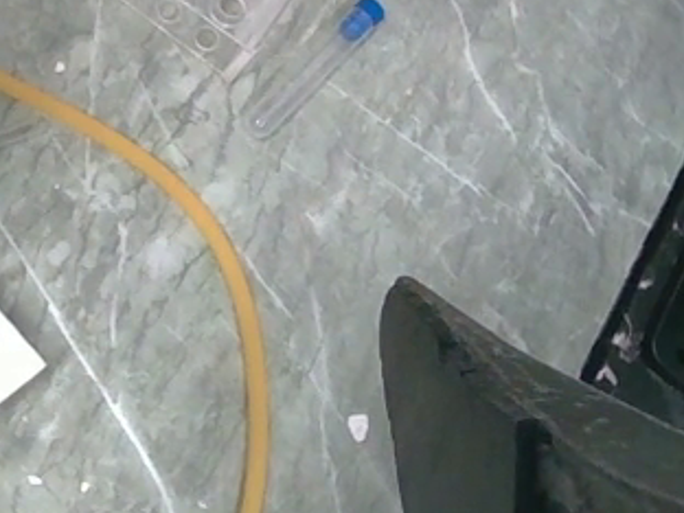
1. please estimate depth for the spot at (424, 108)
(a) 6.1 inches
(b) 16.6 inches
(c) 10.1 inches
b
2. In this picture, how far from the camera is the spot at (117, 470)?
(a) 25.4 inches
(b) 13.2 inches
(c) 48.6 inches
(d) 93.2 inches
b
3. What depth would a depth sensor at the camera report for the spot at (338, 483)?
(a) 31.4 inches
(b) 14.6 inches
b
4. the camera and the spot at (397, 264) more than 8 inches apart?
(a) Yes
(b) No
a
5. From this vantage point, how far off is the spot at (505, 476)?
(a) 10.5 inches
(b) 17.8 inches
(c) 6.2 inches
(d) 3.7 inches
d
6. Quick sanity check: the spot at (119, 386) more than 26 inches out from the camera?
(a) Yes
(b) No
b
7. What is the true 3D distance from the spot at (505, 476) to the spot at (117, 470)?
(a) 3.1 inches
(b) 1.7 inches
(c) 5.7 inches
(d) 10.5 inches
d
8. i need the depth for the spot at (86, 141)
(a) 125.0 inches
(b) 60.1 inches
(c) 28.9 inches
(d) 13.9 inches
d
